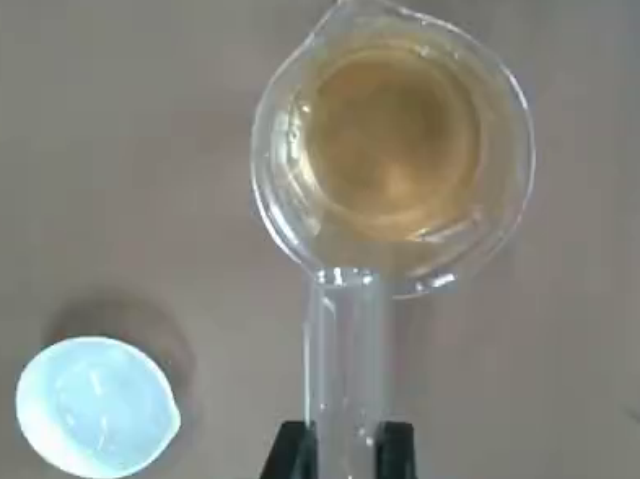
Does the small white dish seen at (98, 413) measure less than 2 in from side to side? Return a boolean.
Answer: False
